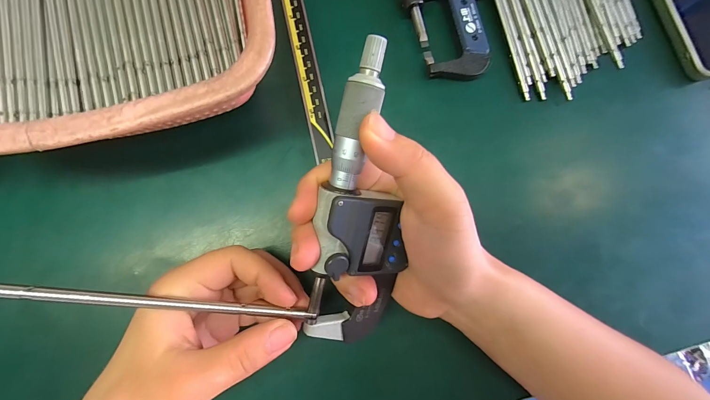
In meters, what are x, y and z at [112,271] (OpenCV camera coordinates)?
(-0.178, 0.053, 0.224)

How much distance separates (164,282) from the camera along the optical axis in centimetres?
15.5

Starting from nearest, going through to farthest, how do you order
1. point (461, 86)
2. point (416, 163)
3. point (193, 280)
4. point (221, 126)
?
point (416, 163) < point (193, 280) < point (221, 126) < point (461, 86)

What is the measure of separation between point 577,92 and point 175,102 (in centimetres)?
27.9

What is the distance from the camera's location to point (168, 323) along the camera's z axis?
14.9 centimetres

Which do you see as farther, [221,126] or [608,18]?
[608,18]

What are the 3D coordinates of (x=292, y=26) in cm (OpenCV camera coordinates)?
(-4.8, -13.2, 23.2)

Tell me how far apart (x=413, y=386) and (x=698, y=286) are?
0.230 m

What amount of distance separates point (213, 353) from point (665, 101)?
14.73 inches

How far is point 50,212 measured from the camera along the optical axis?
213 mm

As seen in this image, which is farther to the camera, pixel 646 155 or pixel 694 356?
pixel 694 356

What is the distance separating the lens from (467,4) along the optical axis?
236 mm

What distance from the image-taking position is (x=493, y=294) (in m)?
0.154

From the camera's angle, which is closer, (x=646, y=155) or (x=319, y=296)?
(x=319, y=296)

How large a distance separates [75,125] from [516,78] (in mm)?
284

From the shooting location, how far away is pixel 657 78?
0.253 metres

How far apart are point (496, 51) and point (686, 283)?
0.229 m

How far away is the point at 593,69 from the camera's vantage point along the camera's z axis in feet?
0.802

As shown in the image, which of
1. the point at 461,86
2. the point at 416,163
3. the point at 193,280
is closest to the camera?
the point at 416,163

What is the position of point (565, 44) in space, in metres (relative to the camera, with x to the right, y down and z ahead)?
(0.165, -0.122, 0.239)

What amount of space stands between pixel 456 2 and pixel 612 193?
7.70 inches

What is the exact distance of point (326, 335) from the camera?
0.174 metres

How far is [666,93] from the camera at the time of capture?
254 millimetres
